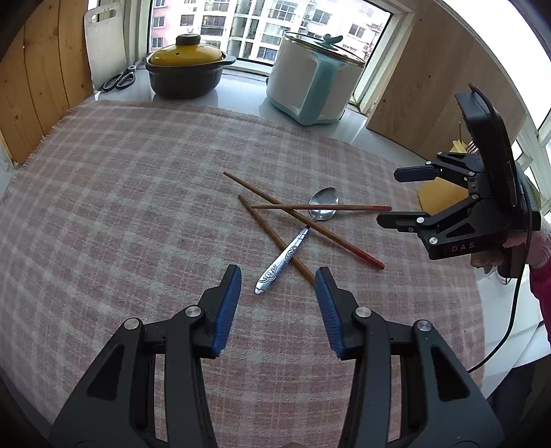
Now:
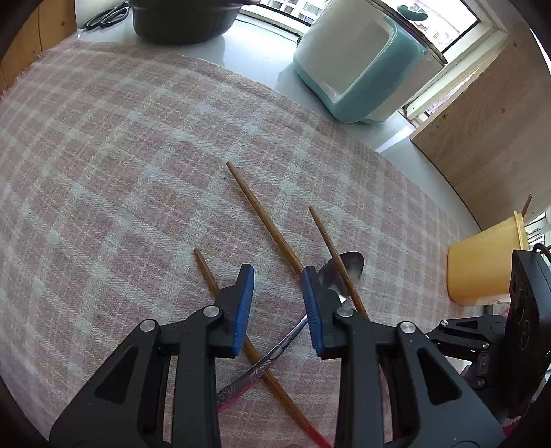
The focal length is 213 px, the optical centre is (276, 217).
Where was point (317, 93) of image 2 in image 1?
[287, 112]
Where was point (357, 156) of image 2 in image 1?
[322, 143]
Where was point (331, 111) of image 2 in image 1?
[298, 121]
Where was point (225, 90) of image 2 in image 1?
[231, 122]
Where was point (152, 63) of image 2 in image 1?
[178, 111]
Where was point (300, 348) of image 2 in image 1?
[312, 245]
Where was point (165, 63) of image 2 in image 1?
[187, 111]
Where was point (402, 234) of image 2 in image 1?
[367, 182]
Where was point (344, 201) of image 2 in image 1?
[317, 167]
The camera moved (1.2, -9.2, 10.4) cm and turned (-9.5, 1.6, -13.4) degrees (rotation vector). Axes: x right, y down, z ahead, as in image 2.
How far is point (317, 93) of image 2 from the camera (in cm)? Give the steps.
Same point in image 1: (287, 112)
Lens distortion: too large to triangulate
Depth by eye ≈ 22.1 cm
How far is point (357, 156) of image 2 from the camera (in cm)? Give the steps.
Same point in image 1: (322, 143)
Lens distortion: too large to triangulate
Depth by eye ≈ 21.6 cm
